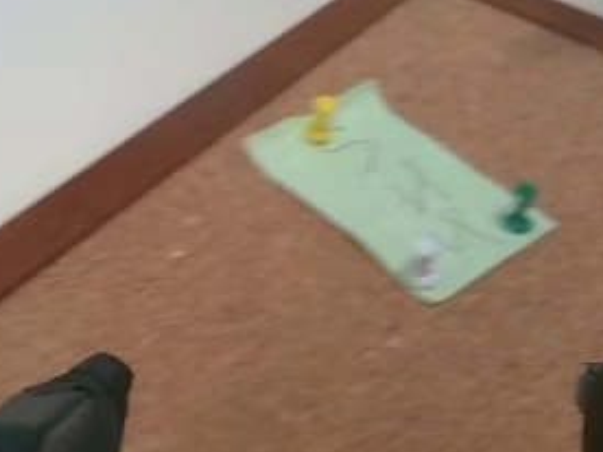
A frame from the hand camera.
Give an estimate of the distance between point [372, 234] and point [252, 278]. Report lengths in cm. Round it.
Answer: ~3 cm
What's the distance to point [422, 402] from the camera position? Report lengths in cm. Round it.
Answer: ~19 cm
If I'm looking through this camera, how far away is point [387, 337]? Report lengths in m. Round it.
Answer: ~0.20 m
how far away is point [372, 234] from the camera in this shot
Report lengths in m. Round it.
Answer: ~0.23 m
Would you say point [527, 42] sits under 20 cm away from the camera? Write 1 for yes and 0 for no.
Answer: 0
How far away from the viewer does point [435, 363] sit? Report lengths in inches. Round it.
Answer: ~8 in
